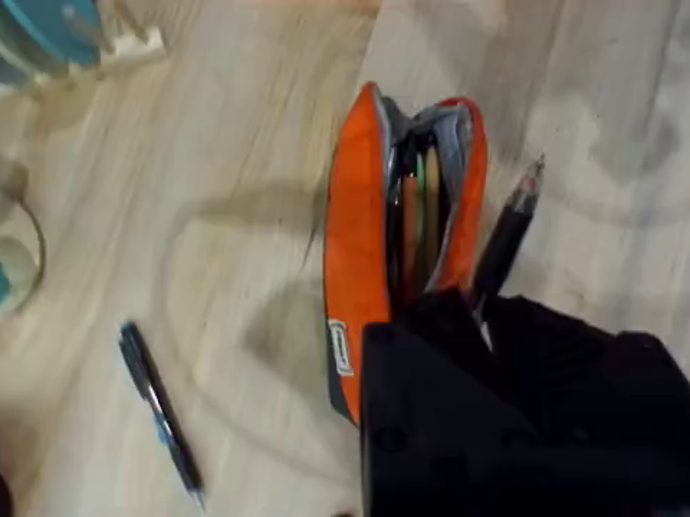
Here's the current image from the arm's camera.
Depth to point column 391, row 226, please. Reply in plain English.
Point column 391, row 226 is at a depth of 36.2 cm.
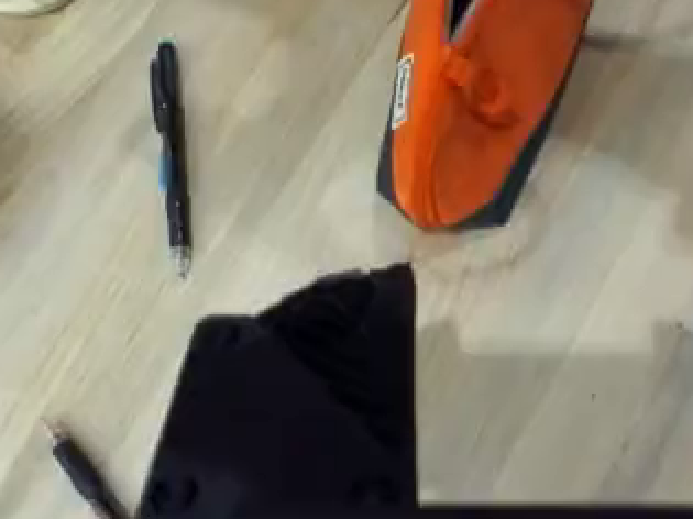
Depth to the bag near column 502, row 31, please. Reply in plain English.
The bag near column 502, row 31 is at a depth of 36.6 cm.
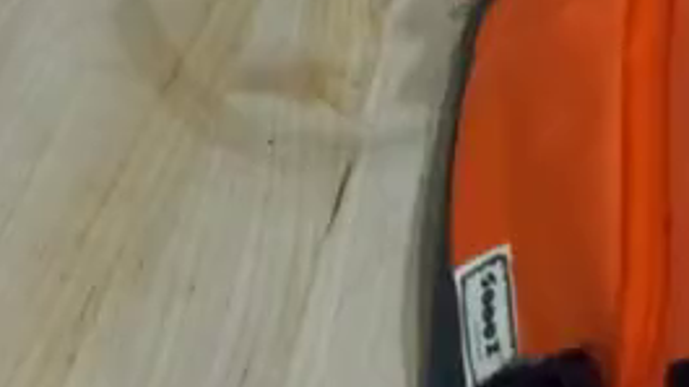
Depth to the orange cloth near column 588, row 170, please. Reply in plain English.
The orange cloth near column 588, row 170 is at a depth of 21.3 cm.
